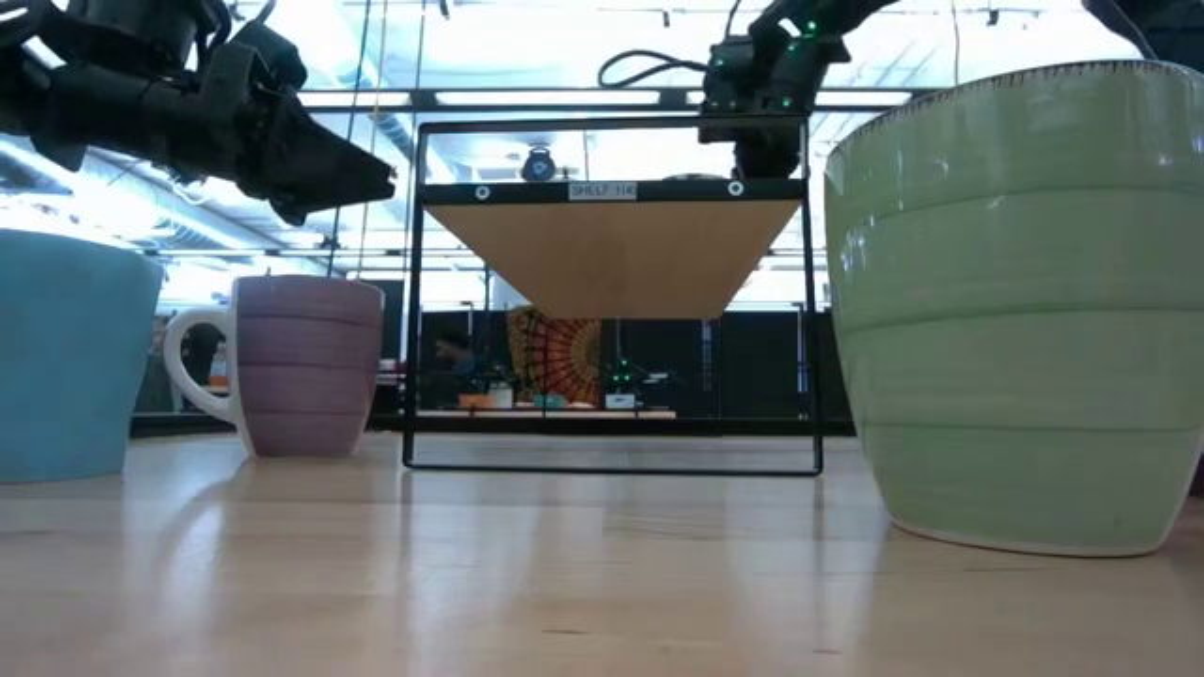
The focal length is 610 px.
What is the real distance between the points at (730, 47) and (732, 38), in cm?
2.5
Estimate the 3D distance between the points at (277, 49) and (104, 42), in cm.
10.7
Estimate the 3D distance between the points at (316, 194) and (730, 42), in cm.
49.4
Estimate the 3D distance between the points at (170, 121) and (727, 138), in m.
0.508
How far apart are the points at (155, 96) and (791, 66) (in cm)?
54.9
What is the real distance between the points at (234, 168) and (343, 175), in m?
0.069
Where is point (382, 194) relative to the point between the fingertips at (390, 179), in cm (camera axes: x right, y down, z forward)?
-1.1, 0.8, 1.4
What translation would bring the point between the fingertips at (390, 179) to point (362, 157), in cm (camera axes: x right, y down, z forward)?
-1.0, -0.8, -2.8
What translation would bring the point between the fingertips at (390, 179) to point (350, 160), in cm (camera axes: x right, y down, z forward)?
-1.6, -0.5, -3.2
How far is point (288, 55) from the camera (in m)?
0.442
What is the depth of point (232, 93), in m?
0.350
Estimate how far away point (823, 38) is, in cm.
62.3
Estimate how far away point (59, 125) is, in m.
0.396
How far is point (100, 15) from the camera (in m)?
0.399
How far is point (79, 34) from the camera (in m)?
0.412
